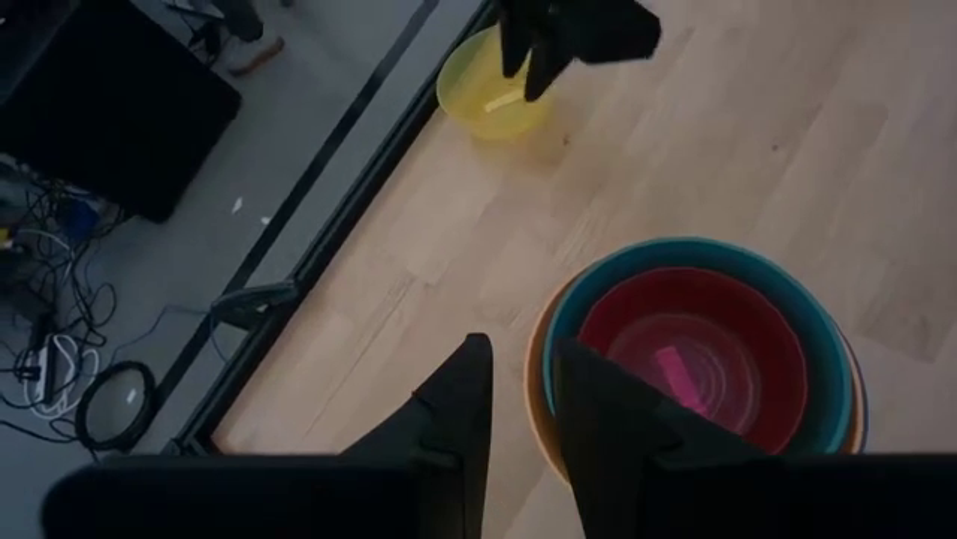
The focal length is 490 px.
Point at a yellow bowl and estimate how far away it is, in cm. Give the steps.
Position in the image: (480, 96)
Edges: (455, 51), (525, 131)
Size in pixels = sqrt((525 - 455)^2 + (131 - 51)^2) = 106 px
True size ≈ 11.3 cm
Depth = focal length * true size / size in pixels = 490 * 11.3 / 106 = 52.2 cm
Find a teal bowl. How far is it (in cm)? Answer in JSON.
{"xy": [703, 253], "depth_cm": 28.7}
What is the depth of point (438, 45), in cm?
169.7
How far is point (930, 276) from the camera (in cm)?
32.4
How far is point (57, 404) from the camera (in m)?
1.643
